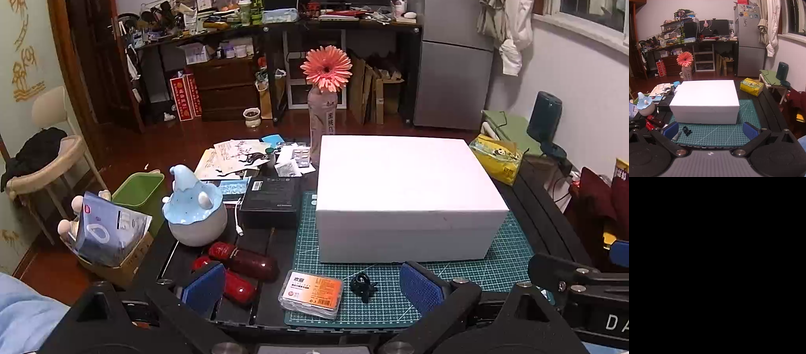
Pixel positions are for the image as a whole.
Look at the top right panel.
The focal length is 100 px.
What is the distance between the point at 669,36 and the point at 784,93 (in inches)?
96.67

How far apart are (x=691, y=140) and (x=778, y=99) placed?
1406mm

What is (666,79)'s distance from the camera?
2.044 meters

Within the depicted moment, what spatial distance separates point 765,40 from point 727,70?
102.2cm

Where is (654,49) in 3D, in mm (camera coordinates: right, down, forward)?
(-1389, -928, 1866)

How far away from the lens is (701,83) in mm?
543

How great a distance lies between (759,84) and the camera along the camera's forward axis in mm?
624

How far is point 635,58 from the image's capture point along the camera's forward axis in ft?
6.556

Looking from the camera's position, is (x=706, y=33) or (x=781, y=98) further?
(x=706, y=33)

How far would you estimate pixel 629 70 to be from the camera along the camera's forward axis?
7.665ft

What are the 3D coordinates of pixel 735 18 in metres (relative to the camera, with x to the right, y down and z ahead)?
(0.383, -1.462, 1.700)

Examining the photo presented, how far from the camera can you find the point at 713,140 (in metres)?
0.374

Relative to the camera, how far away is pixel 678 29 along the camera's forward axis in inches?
70.30

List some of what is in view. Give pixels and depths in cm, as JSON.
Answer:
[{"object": "green cutting mat", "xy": [718, 133], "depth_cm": 40.1}, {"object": "closed white box", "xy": [706, 100], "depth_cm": 41.0}, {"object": "small black clip", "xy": [686, 131], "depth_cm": 39.1}, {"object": "yellow tissue pack", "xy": [751, 86], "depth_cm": 61.8}]

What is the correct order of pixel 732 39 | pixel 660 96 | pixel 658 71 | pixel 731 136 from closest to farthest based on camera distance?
pixel 731 136 < pixel 660 96 < pixel 732 39 < pixel 658 71

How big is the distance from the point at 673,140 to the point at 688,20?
1966 millimetres

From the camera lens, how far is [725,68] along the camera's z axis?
193.9cm

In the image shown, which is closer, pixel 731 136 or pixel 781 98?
pixel 731 136
